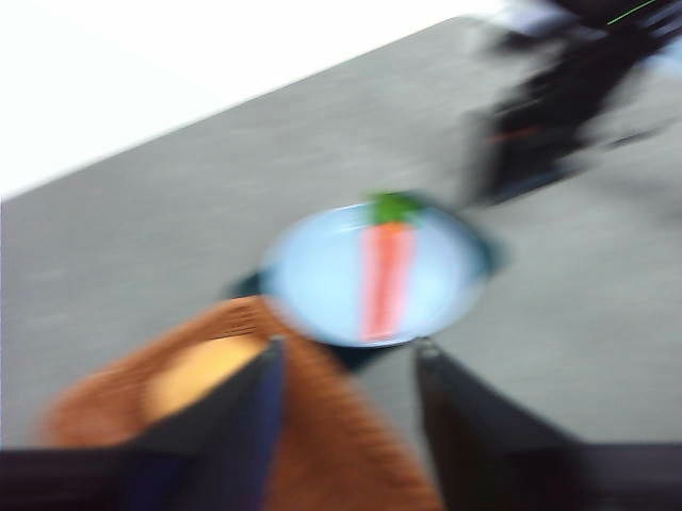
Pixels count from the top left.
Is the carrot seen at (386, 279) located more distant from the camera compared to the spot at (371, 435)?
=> yes
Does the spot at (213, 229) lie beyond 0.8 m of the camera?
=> no
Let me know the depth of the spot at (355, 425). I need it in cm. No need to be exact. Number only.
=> 35
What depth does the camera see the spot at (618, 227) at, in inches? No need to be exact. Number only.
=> 22
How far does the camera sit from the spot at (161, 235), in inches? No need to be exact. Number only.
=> 23
